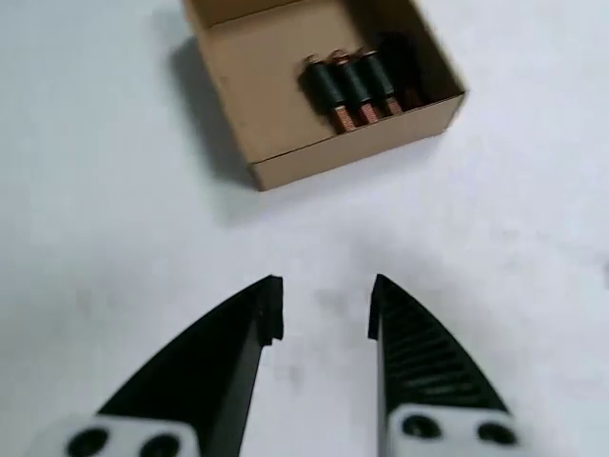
How far into the scene is the spot at (112, 180), counting from the camera? Use m.
=> 0.312 m
Give an estimate of the distance between the spot at (61, 201) and the spot at (502, 245). Use m.
=> 0.311 m
Who is nearer to the camera, the spot at (502, 245) or the spot at (225, 21)?
=> The spot at (502, 245)
Estimate the distance from the camera to the spot at (61, 201). Use m.
=> 0.308 m
Compute the norm of the vector from the spot at (225, 21) to the spot at (466, 216). Use m.
=> 0.242 m
Can you tell how far the spot at (466, 216) is from the camera? Use m.
=> 0.301 m
